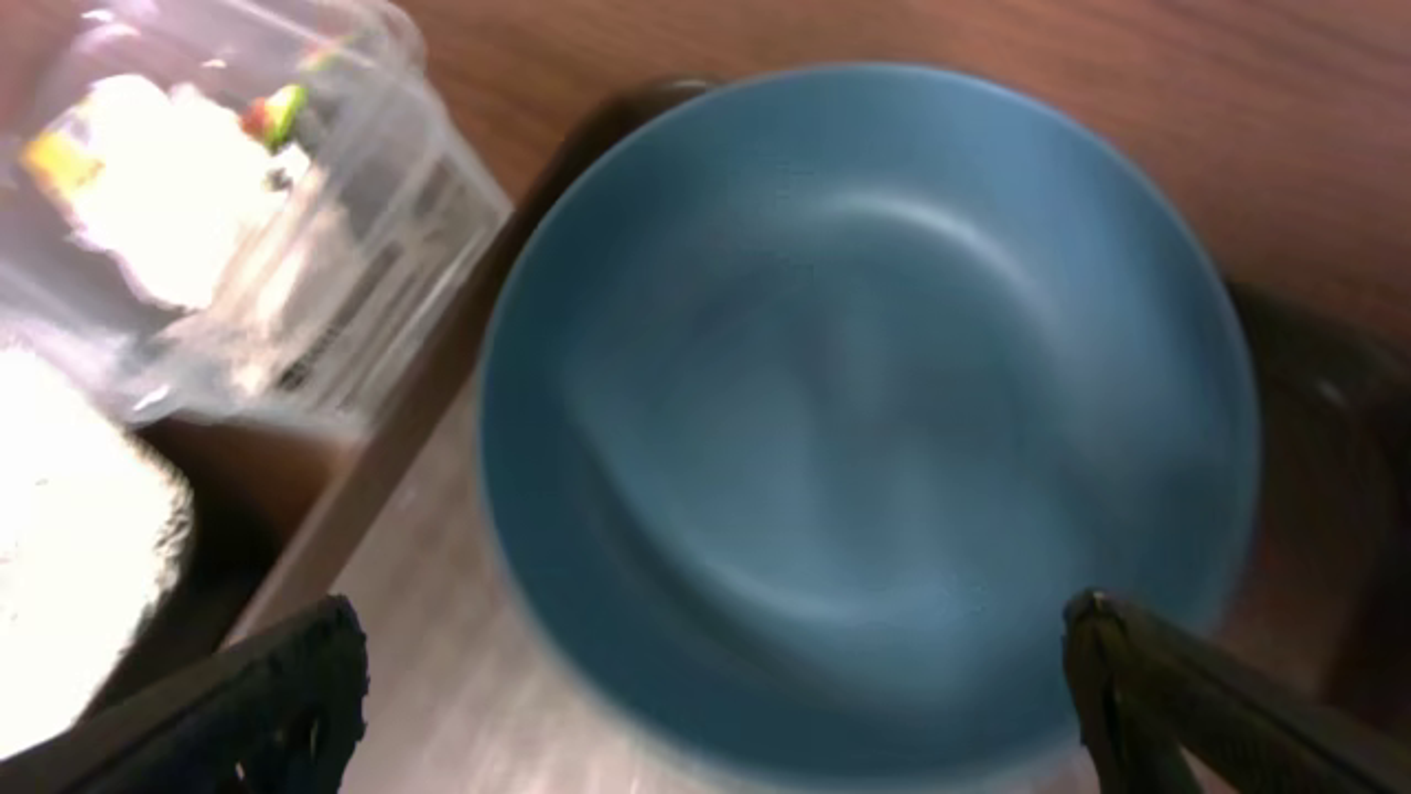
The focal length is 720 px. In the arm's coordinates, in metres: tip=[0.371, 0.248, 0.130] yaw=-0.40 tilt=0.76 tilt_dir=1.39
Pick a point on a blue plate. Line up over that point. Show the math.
Blue plate: pixel (869, 417)
Spot straight below the gripper: (787, 639)
Error right in the image ≈ 0.029 m
Error up in the image ≈ 0.069 m
Image right, in the arm's axes = (cos(yaw), sin(yaw)) = (cos(-0.40), sin(-0.40)) = (0.921, -0.389)
Image up, in the arm's axes = (-sin(yaw), cos(yaw)) = (0.389, 0.921)
Move = error right · image right + error up · image up = 0.029 · (0.921, -0.389) + 0.069 · (0.389, 0.921) = (0.054, 0.052) m
New position = tip + move = (0.371, 0.248) + (0.054, 0.052) = (0.425, 0.300) m
Length of the move = √(0.054² + 0.052²) = 0.075 m
Lined up before moving (within 0.02 m)? 0.075 ≥ 0.02, so no
